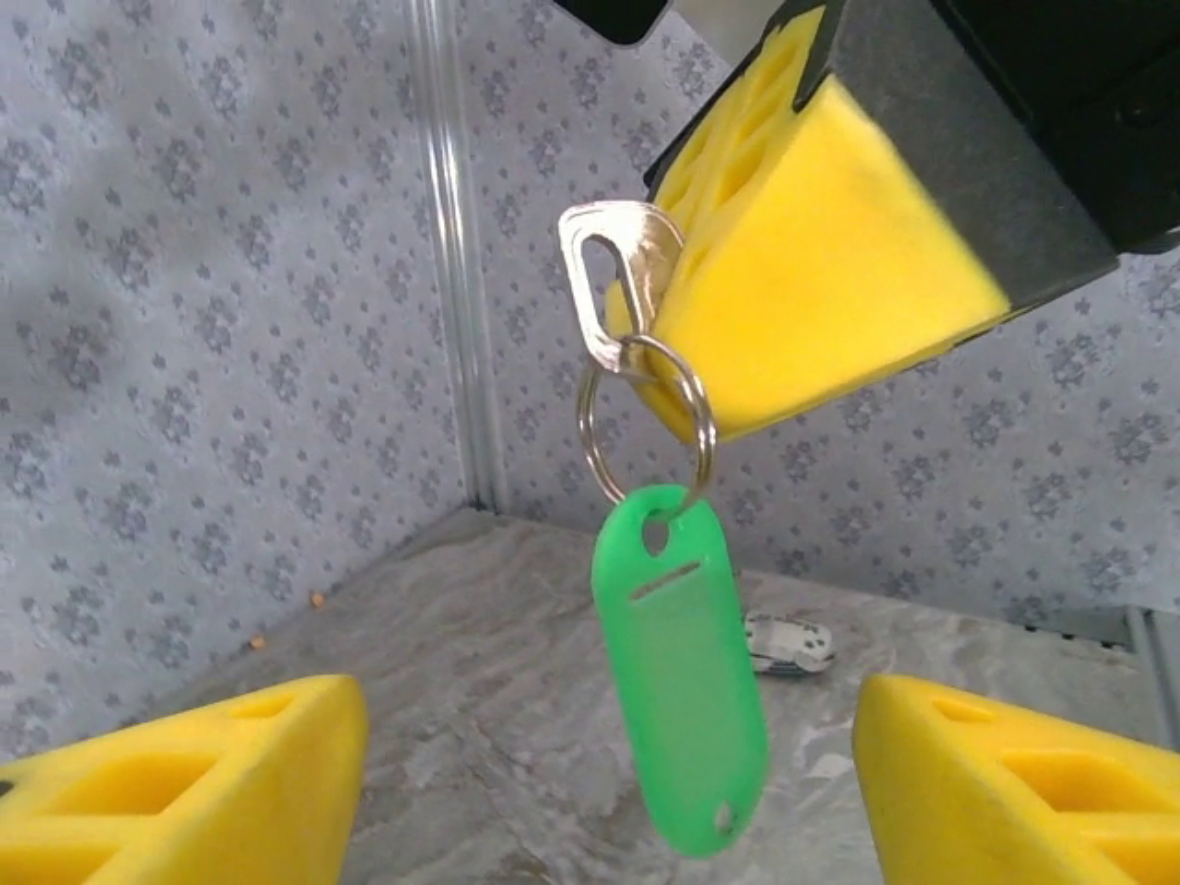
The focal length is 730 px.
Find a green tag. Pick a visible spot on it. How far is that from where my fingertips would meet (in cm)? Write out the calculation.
Where the fingertips would meet: at (609, 715), depth ~ 9.3 cm
Green tag: at (670, 607), depth ~ 9.8 cm
Ahead = object depth - fingertip depth = 9.8 - 9.3 = 0.5 cm
Right of the fingertips ~ 0.8 cm
Down from the fingertips ~ -1.3 cm
Total distance = sqrt(ahead**2 + right**2 + down**2) = sqrt(0.5**2 + 0.8**2 + (-1.3)**2) = 1.6 cm
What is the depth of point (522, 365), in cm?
91.1
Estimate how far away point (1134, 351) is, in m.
0.596
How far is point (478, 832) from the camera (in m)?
0.474
